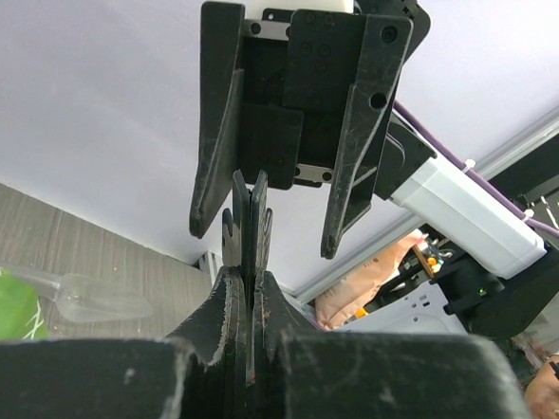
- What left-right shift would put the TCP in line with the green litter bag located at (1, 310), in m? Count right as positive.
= -0.136
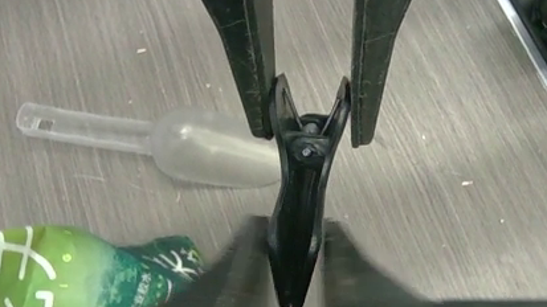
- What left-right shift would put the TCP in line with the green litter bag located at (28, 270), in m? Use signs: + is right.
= -0.128
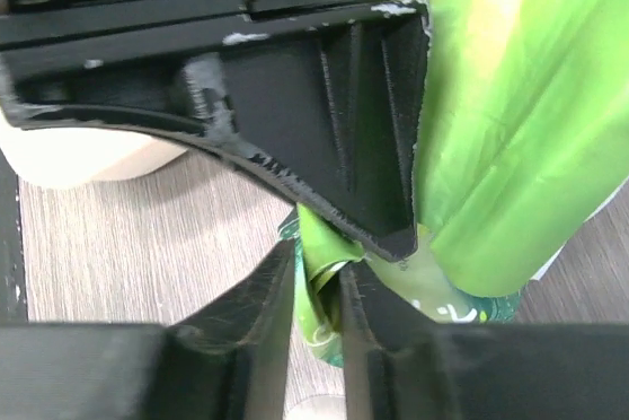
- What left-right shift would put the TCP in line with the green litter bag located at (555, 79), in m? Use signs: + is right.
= 0.066
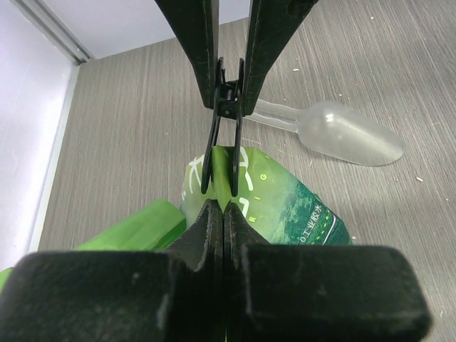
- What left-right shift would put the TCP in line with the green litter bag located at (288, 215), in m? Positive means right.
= 0.041
